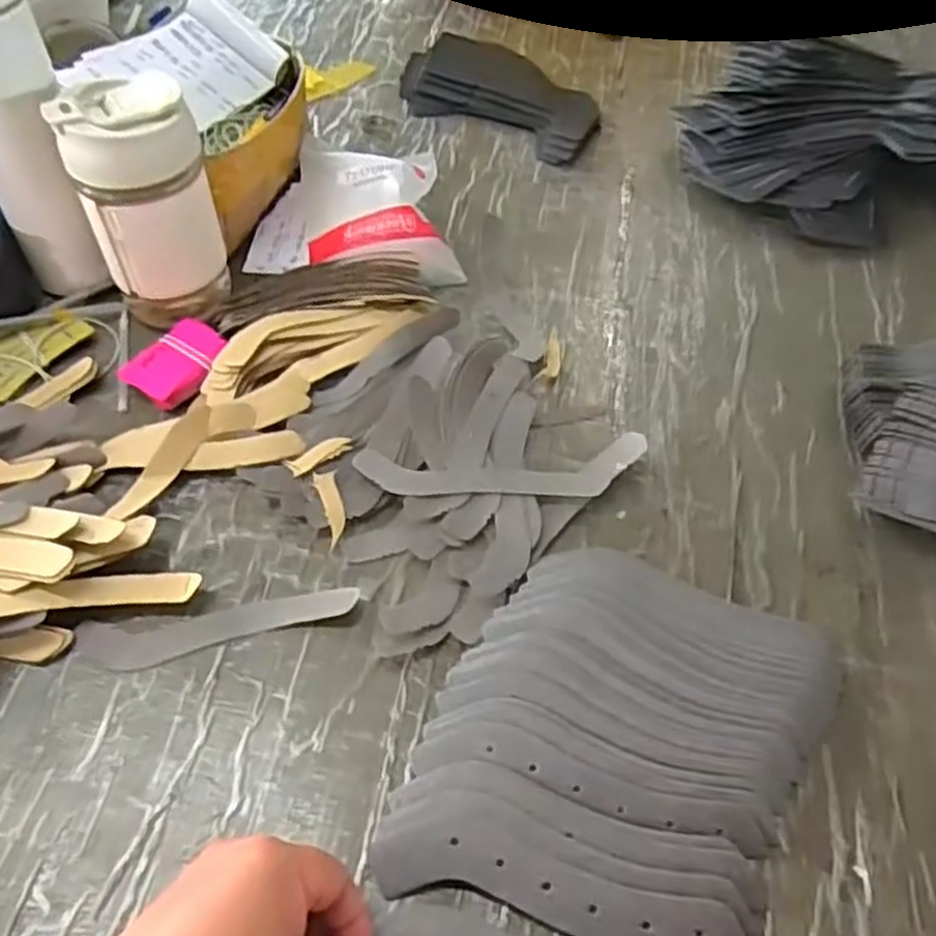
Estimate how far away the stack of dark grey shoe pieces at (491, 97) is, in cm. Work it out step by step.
Opposite edges: (407, 60), (599, 128)
Physical span ≈ 19.7 cm
Span in pixels = √((599 − 407)² + (128 − 60)²) = 204 px
Focal length ≈ 810 px
Distance from the camera = focal length × physical span / span in pixels = 810 × 19.7 / 204 = 78.2 cm
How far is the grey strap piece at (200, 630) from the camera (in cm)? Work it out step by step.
Opposite edges: (75, 649), (351, 612)
Physical span ≈ 15.3 cm
Span in pixels = √((351 − 75)² + (649 − 612)²) = 278 px
Distance from the camera = focal length × physical span / span in pixels = 810 × 15.3 / 278 = 44.6 cm
